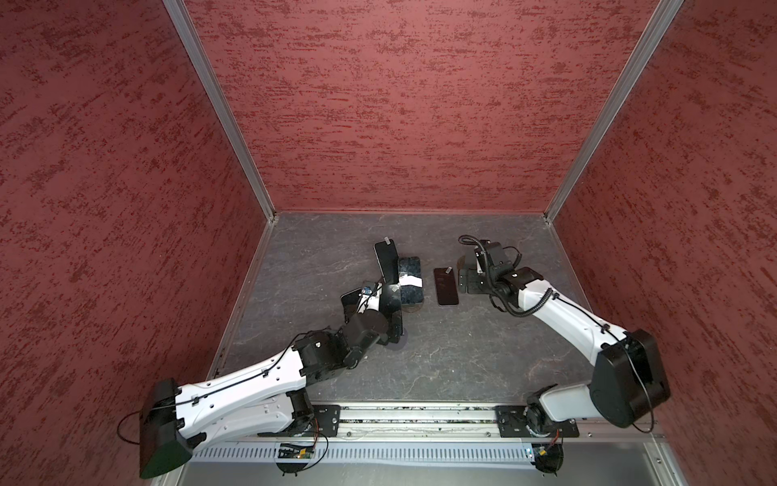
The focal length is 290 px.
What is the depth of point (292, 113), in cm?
92.8
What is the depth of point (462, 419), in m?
0.768
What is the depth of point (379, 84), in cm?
85.2
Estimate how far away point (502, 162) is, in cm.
106.9
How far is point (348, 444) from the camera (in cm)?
73.1
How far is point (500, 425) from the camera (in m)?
0.745
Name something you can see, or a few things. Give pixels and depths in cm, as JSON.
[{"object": "pink edged phone", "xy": [446, 281], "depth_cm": 102.2}, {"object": "white slotted cable duct", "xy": [520, 450], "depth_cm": 72.1}]
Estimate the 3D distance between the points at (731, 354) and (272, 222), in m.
1.391
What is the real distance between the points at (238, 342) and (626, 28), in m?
1.381
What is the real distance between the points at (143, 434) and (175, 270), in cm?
41.1
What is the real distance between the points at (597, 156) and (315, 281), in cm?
105.8
